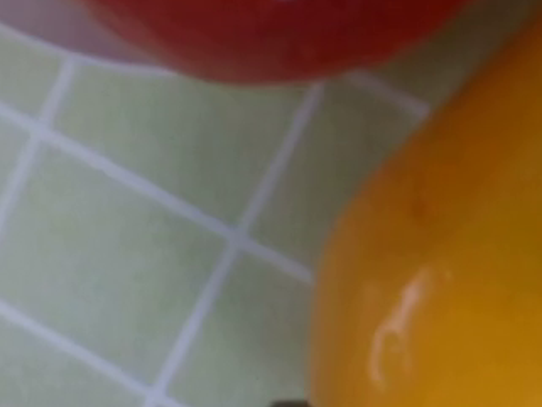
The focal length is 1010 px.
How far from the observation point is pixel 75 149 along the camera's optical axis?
211 millimetres

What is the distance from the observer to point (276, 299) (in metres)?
0.21

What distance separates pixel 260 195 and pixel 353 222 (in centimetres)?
4.2

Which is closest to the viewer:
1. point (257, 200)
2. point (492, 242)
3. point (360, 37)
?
point (492, 242)

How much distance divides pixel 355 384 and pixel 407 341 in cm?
1.2

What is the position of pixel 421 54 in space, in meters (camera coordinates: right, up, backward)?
(0.029, 0.028, -0.199)

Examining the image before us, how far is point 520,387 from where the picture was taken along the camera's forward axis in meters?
0.15

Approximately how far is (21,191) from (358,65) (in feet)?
0.25

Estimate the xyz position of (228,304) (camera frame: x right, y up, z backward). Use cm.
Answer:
(-0.9, -2.1, -20.9)

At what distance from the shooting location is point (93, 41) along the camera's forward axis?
192mm

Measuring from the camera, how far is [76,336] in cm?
21.6

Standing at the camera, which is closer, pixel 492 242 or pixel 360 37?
pixel 492 242

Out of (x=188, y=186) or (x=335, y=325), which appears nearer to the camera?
(x=335, y=325)

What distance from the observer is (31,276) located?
0.709 ft

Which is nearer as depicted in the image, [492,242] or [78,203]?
[492,242]

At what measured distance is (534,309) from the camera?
0.14 m

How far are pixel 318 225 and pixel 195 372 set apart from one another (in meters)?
0.04

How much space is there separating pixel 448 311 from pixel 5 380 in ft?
0.37

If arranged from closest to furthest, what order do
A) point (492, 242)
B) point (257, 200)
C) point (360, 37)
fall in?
point (492, 242)
point (360, 37)
point (257, 200)

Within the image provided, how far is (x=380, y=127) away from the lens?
20.1 cm

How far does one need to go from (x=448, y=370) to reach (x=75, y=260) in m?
0.09

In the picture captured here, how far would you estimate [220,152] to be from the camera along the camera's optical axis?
0.21m

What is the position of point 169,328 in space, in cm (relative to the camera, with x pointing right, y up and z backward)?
(-2.1, -2.6, -21.2)
